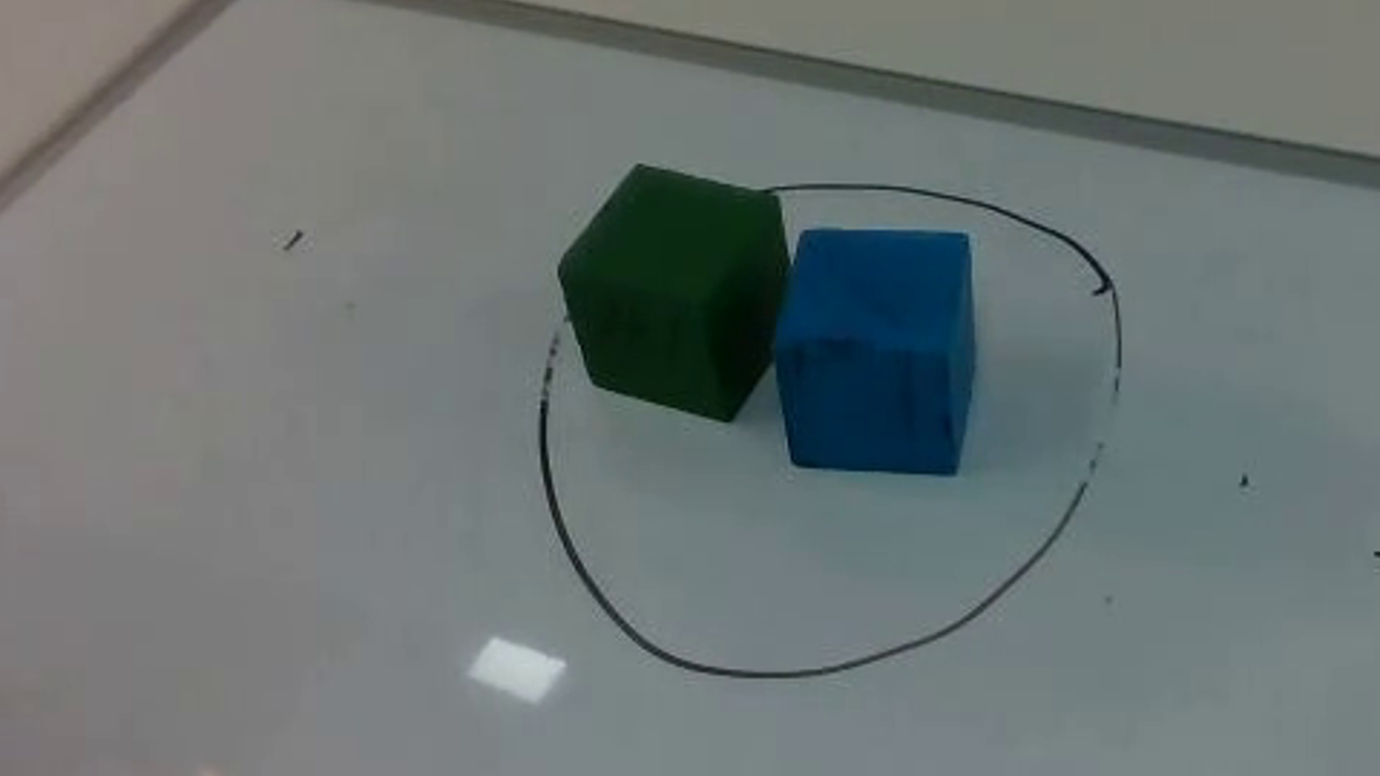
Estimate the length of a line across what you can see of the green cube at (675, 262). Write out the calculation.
True size: about 6.5 cm
Endpoints: (644, 398), (695, 180)
Size in pixels = sqrt((695 - 644)^2 + (398 - 180)^2) = 224 px
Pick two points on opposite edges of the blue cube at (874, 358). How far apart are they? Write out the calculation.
True size: about 6.7 cm
Endpoints: (874, 231), (874, 469)
Size in pixels = 469 - 231 = 238 px
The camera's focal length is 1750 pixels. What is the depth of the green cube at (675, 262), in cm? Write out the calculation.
Depth = focal length * true size / size in pixels = 1750 * 6.5 / 224 = 50.8 cm
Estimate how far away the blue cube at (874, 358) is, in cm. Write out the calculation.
Depth = focal length * true size / size in pixels = 1750 * 6.7 / 238 = 49.3 cm
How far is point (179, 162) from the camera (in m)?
0.622
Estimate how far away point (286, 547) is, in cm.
49.8
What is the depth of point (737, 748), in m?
0.441
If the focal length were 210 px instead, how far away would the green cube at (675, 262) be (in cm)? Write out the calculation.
Depth = focal length * true size / size in pixels = 210 * 6.5 / 224 = 6.1 cm
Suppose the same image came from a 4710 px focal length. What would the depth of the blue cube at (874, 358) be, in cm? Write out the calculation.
Depth = focal length * true size / size in pixels = 4710 * 6.7 / 238 = 132.6 cm
